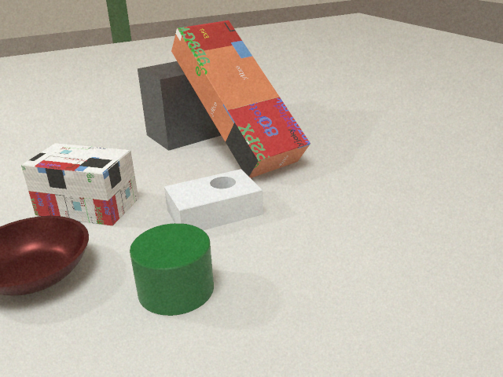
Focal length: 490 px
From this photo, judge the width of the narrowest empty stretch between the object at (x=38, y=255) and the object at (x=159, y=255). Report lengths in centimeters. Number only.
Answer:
3.5
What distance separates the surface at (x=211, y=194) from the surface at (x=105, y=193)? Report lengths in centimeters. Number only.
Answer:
7.6
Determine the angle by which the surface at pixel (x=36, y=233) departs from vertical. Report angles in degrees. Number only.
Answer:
36
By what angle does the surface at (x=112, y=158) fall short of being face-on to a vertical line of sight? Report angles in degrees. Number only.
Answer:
1
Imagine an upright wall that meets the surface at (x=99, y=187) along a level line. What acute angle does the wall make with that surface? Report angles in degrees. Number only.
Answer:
0
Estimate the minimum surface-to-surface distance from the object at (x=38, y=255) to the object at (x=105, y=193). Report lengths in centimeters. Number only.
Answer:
2.6
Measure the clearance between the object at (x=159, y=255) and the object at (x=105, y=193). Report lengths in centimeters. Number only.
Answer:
7.1
